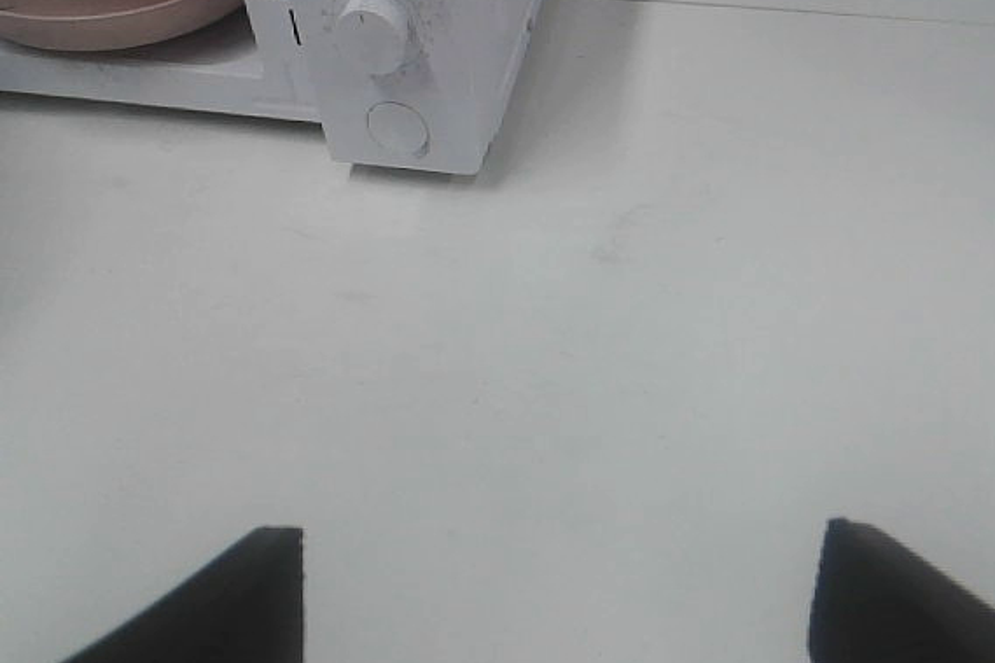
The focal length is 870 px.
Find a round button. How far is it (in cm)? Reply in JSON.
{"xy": [375, 25], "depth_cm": 43.5}
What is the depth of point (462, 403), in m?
0.434
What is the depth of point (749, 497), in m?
0.400
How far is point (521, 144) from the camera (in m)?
0.565
